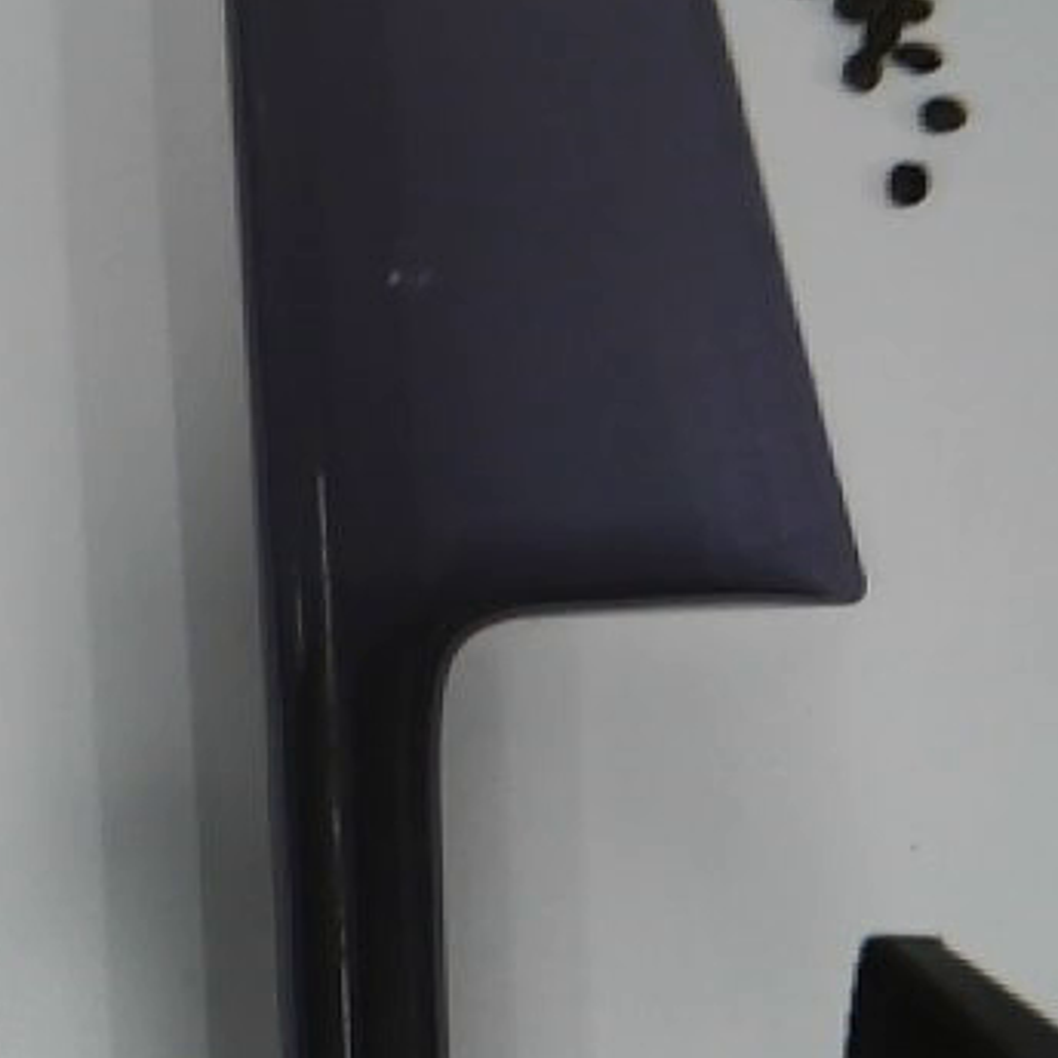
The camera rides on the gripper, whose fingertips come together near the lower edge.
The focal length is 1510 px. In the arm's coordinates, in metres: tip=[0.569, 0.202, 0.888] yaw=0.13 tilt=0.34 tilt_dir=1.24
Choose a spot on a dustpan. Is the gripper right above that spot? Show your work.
Dustpan: at (515, 324)
Going straight down, the gripper lands at: (252, 765)
Gap right in the picture: about 0.055 m
Gap up in the picture: about 0.090 m
Picture right, in the arm's axes = (cos(yaw), sin(yaw)) = (cos(0.13), sin(0.13)) = (0.992, 0.130)
Picture up, in the arm's axes = (-sin(yaw), cos(yaw)) = (-0.130, 0.992)
Move = gap right * picture right + gap up * picture up = 0.055 * (0.992, 0.130) + 0.090 * (-0.130, 0.992) = (0.043, 0.096) m
New position = tip + move = (0.569, 0.202) + (0.043, 0.096) = (0.612, 0.298) m
Distance to move = sqrt(0.043^2 + 0.096^2) = 0.105 m
Lined up (within 0.02 m)? 0.105 >= 0.02, so no
